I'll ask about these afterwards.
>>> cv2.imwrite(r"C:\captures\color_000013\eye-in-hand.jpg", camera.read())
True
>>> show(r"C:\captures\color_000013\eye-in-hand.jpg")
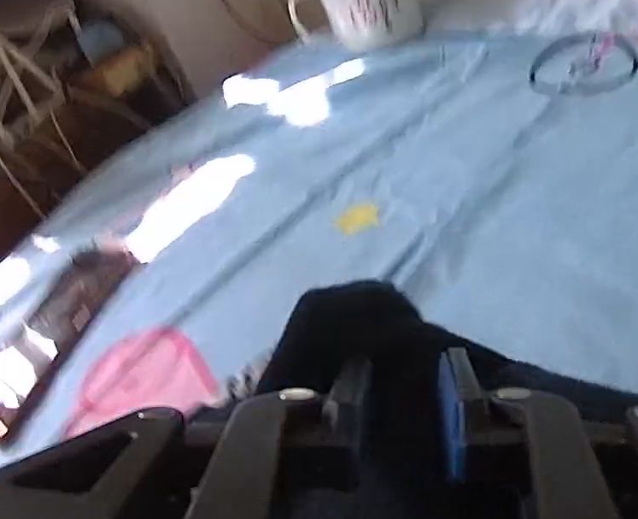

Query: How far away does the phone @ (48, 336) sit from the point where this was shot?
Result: 0.422 m
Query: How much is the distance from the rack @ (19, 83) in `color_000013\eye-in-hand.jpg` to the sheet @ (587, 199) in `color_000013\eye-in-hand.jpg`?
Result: 0.686 m
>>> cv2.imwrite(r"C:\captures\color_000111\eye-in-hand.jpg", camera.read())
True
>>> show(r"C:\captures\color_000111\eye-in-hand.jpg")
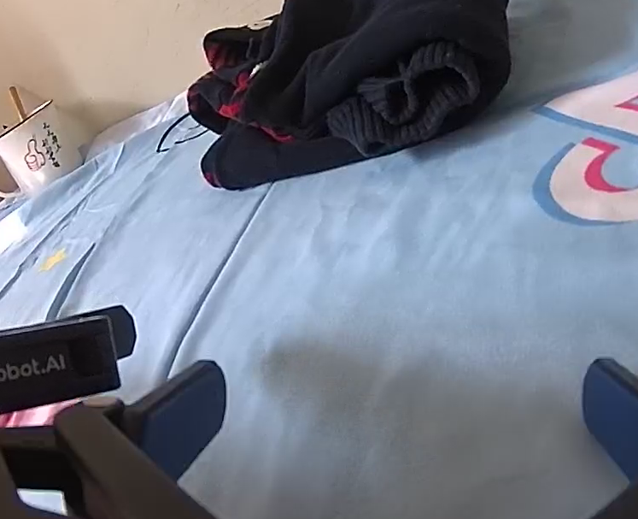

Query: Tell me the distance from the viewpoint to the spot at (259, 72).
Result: 0.335 m
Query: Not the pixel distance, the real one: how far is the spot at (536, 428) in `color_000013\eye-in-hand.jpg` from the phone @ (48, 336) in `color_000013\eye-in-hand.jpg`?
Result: 0.407 m
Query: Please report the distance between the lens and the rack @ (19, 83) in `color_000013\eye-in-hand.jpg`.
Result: 0.712 m
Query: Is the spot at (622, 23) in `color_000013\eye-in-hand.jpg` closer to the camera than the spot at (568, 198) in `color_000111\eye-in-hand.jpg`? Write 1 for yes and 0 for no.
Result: 0
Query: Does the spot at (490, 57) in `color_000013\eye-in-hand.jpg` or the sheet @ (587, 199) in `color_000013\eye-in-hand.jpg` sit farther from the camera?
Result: the spot at (490, 57) in `color_000013\eye-in-hand.jpg`
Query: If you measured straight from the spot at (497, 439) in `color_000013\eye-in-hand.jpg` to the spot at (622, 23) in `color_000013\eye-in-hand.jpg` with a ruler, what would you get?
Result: 0.436 m
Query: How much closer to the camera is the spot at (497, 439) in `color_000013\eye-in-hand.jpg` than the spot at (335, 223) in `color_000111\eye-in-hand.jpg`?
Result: 0.195 m
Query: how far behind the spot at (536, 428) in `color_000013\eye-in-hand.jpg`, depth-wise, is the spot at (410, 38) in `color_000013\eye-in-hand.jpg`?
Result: 0.482 m
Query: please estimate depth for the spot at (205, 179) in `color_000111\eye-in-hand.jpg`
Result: 0.413 m
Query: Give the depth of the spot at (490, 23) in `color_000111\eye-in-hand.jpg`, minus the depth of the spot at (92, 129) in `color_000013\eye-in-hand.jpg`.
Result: -0.479 m
